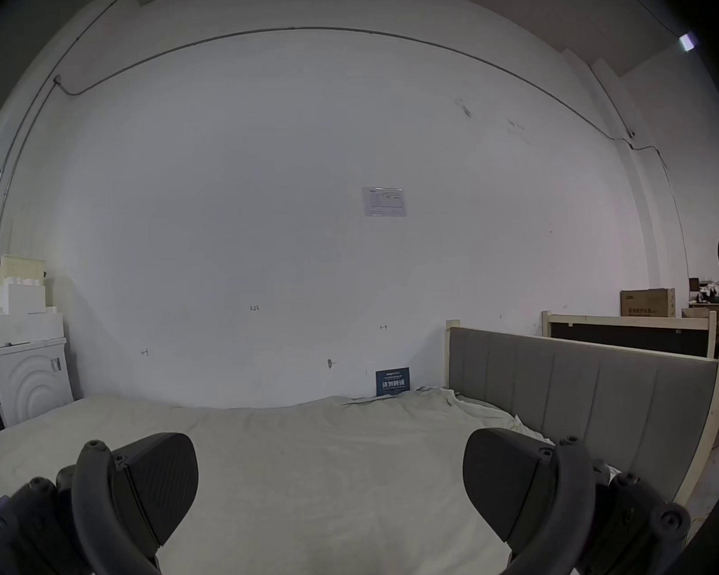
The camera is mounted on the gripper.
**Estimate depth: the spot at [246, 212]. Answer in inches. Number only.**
45.3

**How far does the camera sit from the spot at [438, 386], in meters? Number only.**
1.274

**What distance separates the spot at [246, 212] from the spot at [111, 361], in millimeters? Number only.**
1150

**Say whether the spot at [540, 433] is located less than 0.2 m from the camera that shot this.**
No.

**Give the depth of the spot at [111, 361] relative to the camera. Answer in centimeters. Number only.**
91.8

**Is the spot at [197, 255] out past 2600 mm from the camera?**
No.

